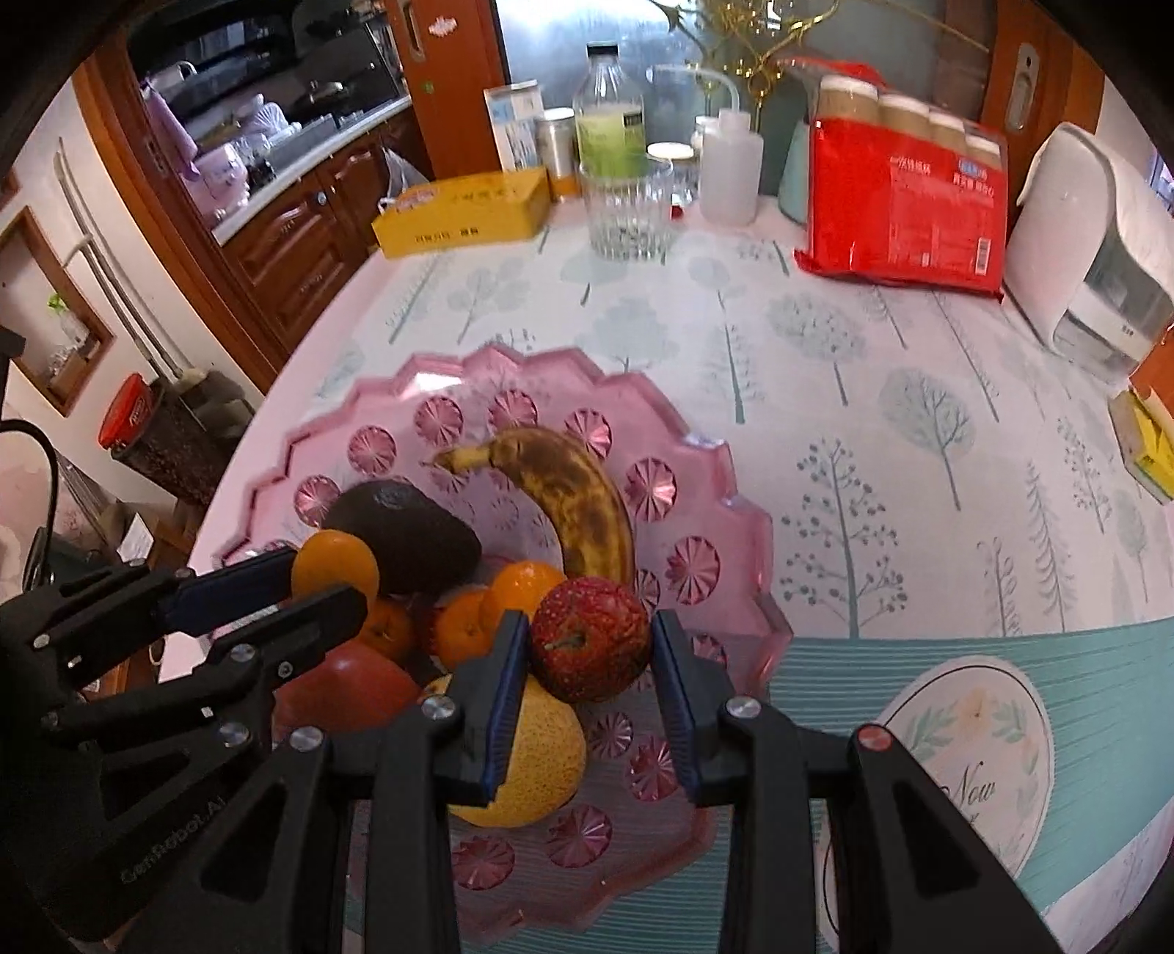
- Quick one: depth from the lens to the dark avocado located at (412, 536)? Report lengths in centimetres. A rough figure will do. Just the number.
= 20
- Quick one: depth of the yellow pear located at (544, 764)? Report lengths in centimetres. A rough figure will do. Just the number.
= 14
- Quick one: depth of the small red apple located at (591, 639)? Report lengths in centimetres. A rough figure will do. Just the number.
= 10
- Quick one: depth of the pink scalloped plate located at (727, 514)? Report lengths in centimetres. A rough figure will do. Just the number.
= 18
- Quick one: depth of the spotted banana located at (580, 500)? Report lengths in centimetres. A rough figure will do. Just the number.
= 19
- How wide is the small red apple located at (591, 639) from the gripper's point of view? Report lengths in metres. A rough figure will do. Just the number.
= 0.03
